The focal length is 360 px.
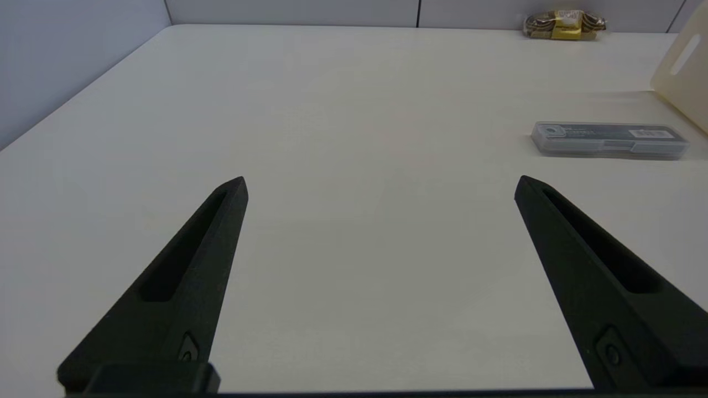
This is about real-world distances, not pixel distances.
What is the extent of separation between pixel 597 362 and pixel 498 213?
187 millimetres

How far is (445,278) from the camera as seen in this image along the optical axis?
216mm

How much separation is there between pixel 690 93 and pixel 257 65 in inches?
19.08

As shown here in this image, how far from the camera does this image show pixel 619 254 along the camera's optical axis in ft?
0.278

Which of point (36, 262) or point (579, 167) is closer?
point (36, 262)

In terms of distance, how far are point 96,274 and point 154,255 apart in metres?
0.032

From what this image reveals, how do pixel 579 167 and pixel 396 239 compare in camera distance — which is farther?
pixel 579 167

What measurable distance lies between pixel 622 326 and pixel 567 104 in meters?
0.387

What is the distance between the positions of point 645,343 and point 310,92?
38.6 cm

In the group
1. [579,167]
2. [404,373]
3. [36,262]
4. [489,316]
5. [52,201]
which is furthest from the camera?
[579,167]

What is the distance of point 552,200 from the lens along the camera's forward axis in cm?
10.6

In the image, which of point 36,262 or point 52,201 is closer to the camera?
point 36,262

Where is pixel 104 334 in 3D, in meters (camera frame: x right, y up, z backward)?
(-0.047, -0.024, -0.065)

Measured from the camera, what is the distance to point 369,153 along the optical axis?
315mm

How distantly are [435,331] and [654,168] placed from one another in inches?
10.24

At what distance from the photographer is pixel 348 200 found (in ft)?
0.878

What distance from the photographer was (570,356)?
181 millimetres

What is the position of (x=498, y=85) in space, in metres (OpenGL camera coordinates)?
(0.166, 0.142, -0.425)

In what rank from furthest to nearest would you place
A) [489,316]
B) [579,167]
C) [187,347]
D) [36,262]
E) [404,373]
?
[579,167] → [36,262] → [489,316] → [404,373] → [187,347]

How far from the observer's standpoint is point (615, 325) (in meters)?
0.075

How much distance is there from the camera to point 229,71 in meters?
0.444

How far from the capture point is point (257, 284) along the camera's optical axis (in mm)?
211

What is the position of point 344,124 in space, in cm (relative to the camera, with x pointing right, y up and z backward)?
(-1.5, 7.8, -35.1)
